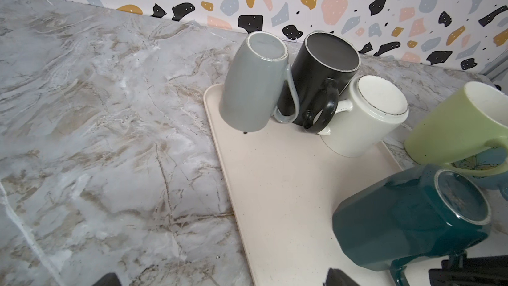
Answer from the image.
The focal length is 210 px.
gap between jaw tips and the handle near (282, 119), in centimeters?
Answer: Approximately 26.2 centimeters.
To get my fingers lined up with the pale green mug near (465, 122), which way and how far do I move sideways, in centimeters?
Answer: 31.1 centimeters right.
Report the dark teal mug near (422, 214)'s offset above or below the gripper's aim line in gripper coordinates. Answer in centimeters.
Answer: 2.1 centimeters down.
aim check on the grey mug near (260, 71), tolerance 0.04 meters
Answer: No.
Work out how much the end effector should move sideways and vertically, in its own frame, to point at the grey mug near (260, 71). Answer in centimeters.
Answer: 4.0 centimeters right; 7.0 centimeters up.
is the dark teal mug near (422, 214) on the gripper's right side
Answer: Yes.
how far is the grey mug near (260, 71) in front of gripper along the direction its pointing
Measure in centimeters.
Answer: Approximately 19.1 centimeters.
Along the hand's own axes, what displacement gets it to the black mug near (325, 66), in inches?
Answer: 4.8 inches right; 2.9 inches up; 8.2 inches forward.
